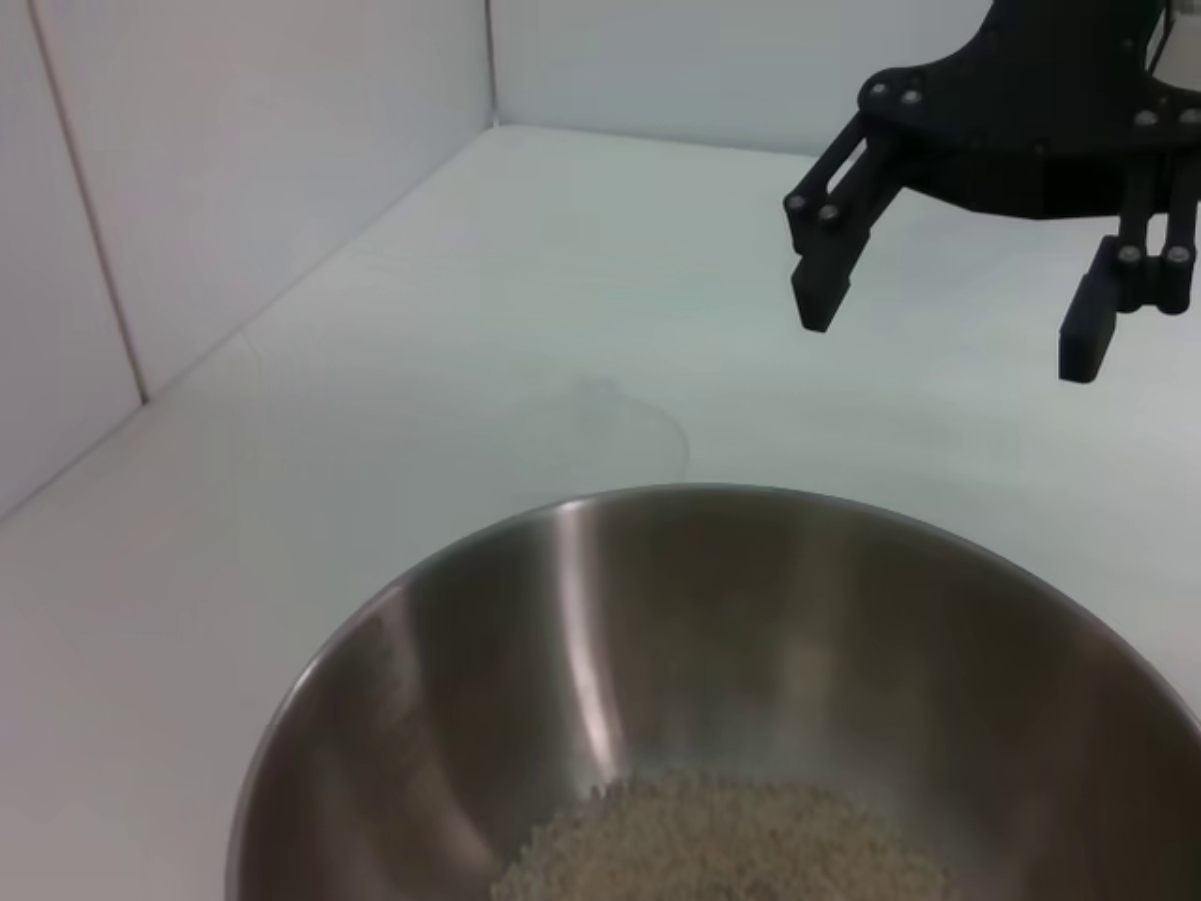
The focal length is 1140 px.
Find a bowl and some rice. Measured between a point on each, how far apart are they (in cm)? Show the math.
Bowl: pixel (565, 622), depth ~ 34.4 cm
Rice: pixel (732, 847), depth ~ 34.0 cm
Offset across the image ~ 8.2 cm
Depth offset = 34.4 - 34.0 = 0.4 cm
Straight-line distance = sqrt(offset across the image**2 + depth offset**2) = sqrt(8.2**2 + 0.4**2) = 8.2 cm
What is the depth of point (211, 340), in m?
0.580
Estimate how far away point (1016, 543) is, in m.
0.451
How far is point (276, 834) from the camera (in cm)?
25.6
